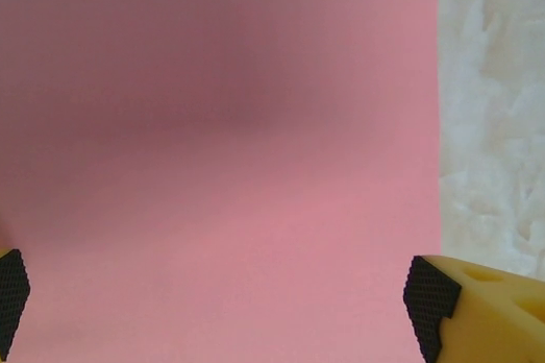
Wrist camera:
fingertip offset to the sheet at [199, 77] = 0.5 centimetres to the left, 3.3 centimetres up, 4.0 centimetres forward
